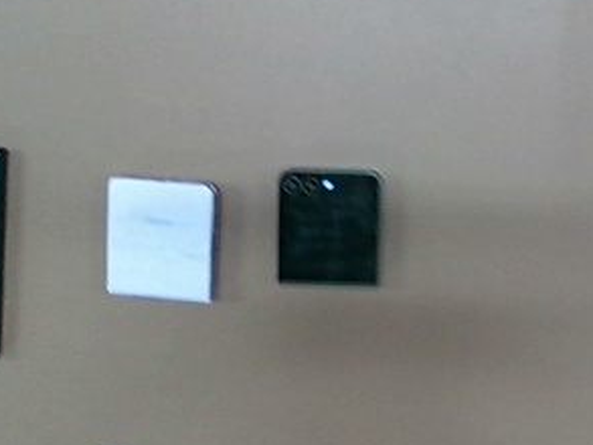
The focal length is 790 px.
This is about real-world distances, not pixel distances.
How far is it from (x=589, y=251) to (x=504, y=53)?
0.507 feet

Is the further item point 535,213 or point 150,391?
point 150,391

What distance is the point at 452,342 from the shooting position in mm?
570

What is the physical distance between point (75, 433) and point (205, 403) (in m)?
0.101

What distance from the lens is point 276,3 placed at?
1.762ft

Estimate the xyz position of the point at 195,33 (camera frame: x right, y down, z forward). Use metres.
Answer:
(-0.068, -0.131, 0.550)

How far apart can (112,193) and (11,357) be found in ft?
0.504

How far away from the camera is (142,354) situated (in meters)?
0.607

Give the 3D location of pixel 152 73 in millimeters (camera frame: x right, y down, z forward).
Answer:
(-98, -104, 561)

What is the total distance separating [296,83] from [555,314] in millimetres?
249

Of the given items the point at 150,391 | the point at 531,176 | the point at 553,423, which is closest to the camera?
the point at 531,176

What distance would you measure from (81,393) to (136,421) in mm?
45

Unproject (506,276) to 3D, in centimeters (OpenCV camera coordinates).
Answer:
(15.2, 3.9, 55.4)

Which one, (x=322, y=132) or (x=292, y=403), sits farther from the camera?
(x=292, y=403)

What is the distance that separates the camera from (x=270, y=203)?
0.569 meters

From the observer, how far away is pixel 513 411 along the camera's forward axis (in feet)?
1.883

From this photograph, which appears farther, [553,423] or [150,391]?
[150,391]

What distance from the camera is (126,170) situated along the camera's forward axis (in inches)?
22.83

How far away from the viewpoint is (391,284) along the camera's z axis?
0.568 m

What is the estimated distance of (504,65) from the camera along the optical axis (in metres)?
0.523

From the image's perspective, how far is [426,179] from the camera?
0.548 meters

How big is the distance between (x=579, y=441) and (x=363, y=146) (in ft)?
0.897

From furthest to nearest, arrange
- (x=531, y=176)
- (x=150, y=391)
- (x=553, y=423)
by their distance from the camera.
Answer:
(x=150, y=391), (x=553, y=423), (x=531, y=176)
